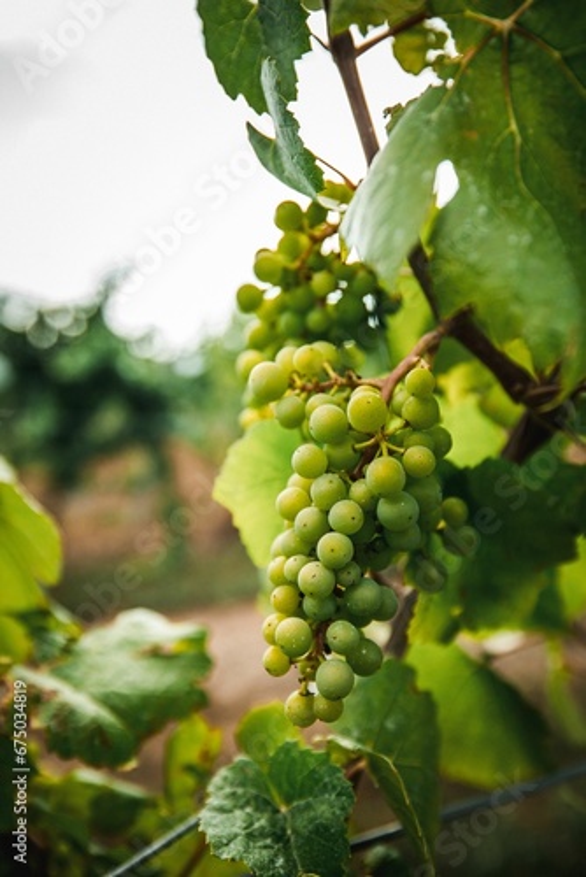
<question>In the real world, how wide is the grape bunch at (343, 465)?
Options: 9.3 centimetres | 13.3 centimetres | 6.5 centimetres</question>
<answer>6.5 centimetres</answer>
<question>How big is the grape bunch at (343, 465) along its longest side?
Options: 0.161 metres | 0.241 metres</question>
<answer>0.161 metres</answer>
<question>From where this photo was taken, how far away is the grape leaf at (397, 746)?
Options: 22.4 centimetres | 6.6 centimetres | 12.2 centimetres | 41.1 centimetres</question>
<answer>41.1 centimetres</answer>
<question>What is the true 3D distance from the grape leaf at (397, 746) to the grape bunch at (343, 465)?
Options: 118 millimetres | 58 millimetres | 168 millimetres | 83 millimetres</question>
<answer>118 millimetres</answer>
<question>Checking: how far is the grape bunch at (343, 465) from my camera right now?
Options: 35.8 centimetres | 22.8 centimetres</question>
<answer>35.8 centimetres</answer>
